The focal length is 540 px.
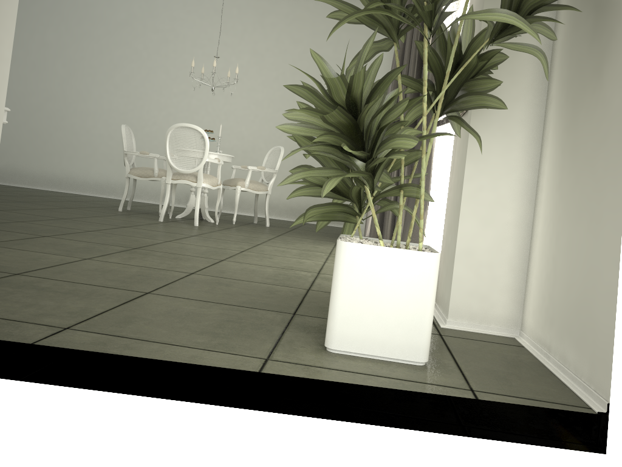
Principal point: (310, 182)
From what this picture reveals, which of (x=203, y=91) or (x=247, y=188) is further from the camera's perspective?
(x=203, y=91)

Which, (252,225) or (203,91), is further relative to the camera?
(203,91)

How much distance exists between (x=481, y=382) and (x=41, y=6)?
10.0 meters

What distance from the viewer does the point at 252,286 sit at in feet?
8.74

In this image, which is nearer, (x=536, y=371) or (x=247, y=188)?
(x=536, y=371)

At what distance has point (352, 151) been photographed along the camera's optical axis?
4.93 ft

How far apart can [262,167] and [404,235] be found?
4.20 metres

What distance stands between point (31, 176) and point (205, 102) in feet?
10.8

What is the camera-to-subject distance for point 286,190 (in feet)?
28.9

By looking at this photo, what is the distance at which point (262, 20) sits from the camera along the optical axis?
8935 mm

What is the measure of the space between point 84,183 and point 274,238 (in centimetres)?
522

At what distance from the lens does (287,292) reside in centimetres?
261

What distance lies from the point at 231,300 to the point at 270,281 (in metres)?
0.60

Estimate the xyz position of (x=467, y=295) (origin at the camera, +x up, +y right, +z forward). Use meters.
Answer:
(-0.47, 0.66, 2.27)

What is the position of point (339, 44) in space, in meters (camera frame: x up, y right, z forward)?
(2.27, 0.46, 8.80)

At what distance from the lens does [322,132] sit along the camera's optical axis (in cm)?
164

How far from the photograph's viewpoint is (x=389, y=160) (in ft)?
5.66

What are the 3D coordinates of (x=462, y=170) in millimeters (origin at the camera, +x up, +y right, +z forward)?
(53, 661, 2338)

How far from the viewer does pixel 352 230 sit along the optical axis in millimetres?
2117

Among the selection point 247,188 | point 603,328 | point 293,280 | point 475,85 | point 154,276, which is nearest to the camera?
point 603,328

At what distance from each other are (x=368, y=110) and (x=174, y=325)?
950 mm

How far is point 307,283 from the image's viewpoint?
293cm

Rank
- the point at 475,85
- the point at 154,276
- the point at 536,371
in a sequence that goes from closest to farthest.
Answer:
the point at 536,371 < the point at 475,85 < the point at 154,276
